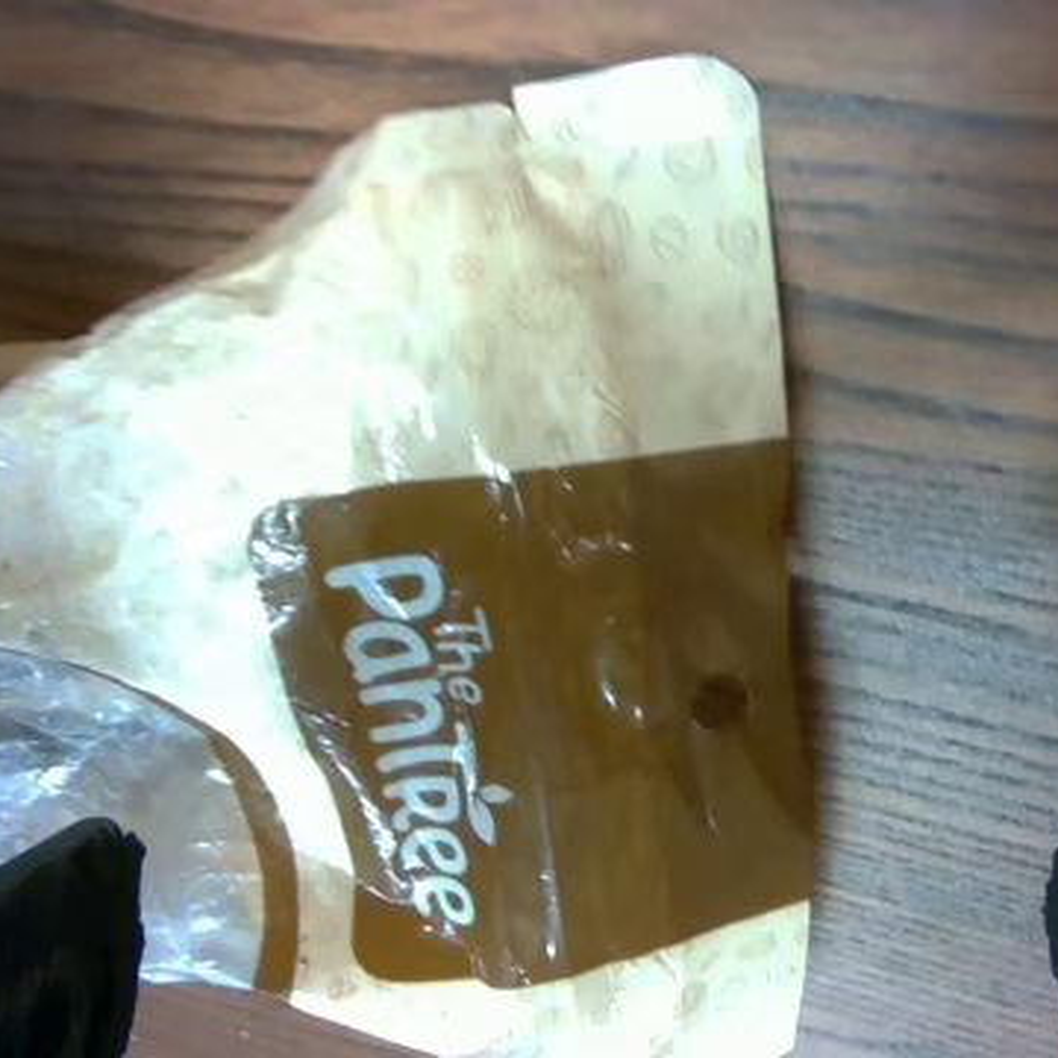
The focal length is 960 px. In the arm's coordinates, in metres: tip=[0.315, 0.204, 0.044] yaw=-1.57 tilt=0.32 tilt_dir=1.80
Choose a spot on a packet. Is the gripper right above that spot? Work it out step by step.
Packet: pixel (421, 436)
Where the gripper would land: (694, 687)
Error right in the picture ≈ -0.031 m
Error up in the picture ≈ 0.033 m
Picture right, in the arm's axes = (cos(yaw), sin(yaw)) = (cos(-1.57), sin(-1.57)) = (0.001, -1.000)
Picture up, in the arm's axes = (-sin(yaw), cos(yaw)) = (1.000, 0.001)
Move = error right × picture right + error up × picture up = -0.031 × (0.001, -1.000) + 0.033 × (1.000, 0.001) = (0.033, 0.031) m
Target = tip + move = (0.315, 0.204) + (0.033, 0.031) = (0.348, 0.235) m
Distance to move = √(0.033² + 0.031²) = 0.045 m
Lined up (within 0.02 m)? 0.045 ≥ 0.02, so no
